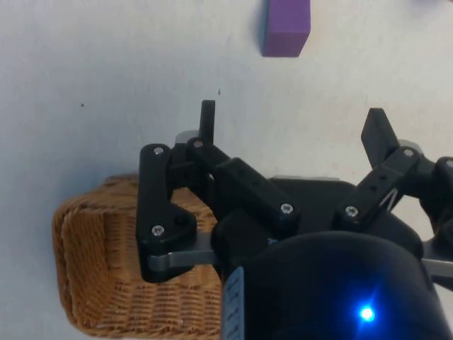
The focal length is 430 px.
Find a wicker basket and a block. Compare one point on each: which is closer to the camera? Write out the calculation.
Wicker basket: pixel (107, 301), depth ≈ 45.6 cm
Block: pixel (288, 26), depth ≈ 29.5 cm
Compare the depths: 29.5 < 45.6
Closer: block
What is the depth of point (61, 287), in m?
0.394
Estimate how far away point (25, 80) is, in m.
0.345
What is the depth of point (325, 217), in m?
0.140
